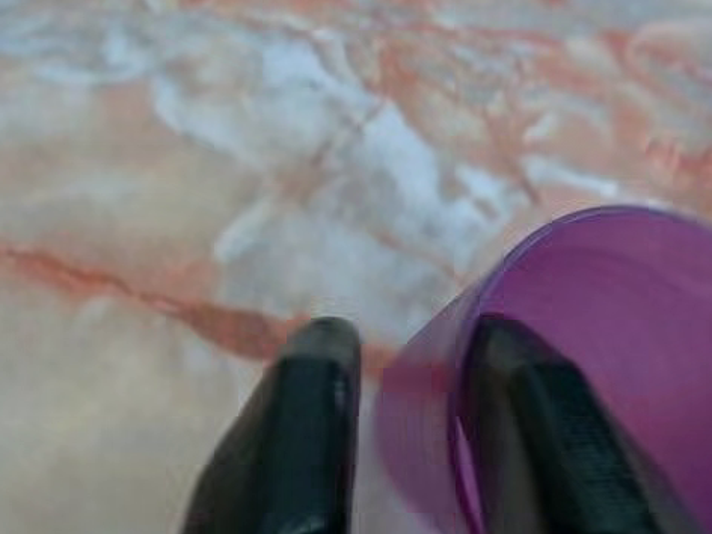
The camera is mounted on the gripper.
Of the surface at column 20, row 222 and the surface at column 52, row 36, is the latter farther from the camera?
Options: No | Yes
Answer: Yes
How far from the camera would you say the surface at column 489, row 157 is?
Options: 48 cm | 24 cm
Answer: 24 cm
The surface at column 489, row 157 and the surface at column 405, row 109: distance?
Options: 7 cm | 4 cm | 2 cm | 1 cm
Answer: 4 cm
